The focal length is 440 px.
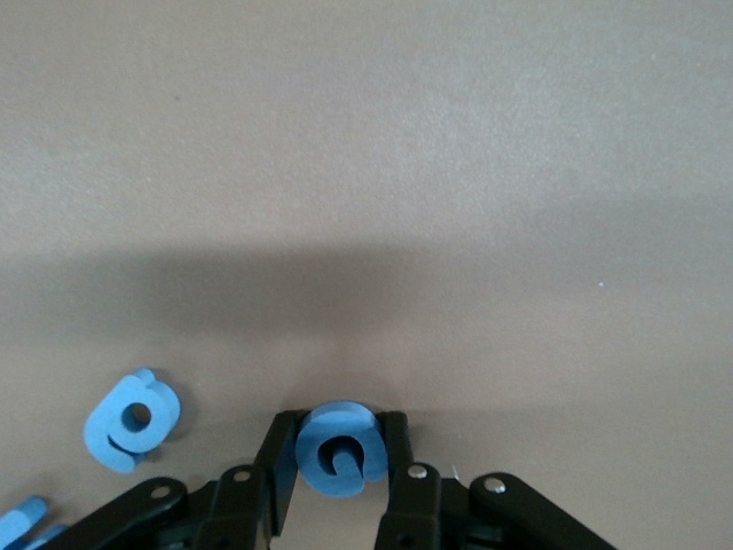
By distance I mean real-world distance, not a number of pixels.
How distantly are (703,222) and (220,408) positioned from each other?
0.174 metres

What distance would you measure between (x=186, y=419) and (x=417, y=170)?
0.383 ft

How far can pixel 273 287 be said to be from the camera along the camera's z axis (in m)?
0.148

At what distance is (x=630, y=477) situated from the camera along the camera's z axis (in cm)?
15.6

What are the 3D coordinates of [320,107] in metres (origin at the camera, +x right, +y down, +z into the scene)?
(-0.016, -0.054, 0.140)

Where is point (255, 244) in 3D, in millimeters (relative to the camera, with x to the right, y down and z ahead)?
(-37, -11, 146)

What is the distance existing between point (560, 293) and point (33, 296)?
0.178m

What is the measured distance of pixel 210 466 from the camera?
0.157 metres

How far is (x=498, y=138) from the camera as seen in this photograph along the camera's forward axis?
0.141 m

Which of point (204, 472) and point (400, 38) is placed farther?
point (204, 472)

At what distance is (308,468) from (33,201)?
0.414ft

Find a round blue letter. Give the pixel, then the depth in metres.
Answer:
(333, 449), 0.149 metres

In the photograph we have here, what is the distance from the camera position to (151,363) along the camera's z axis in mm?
152

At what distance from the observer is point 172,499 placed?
106 mm

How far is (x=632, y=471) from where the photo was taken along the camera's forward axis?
15.6 centimetres

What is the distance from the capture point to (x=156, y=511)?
101mm

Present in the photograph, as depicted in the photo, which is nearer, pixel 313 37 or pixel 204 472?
pixel 313 37
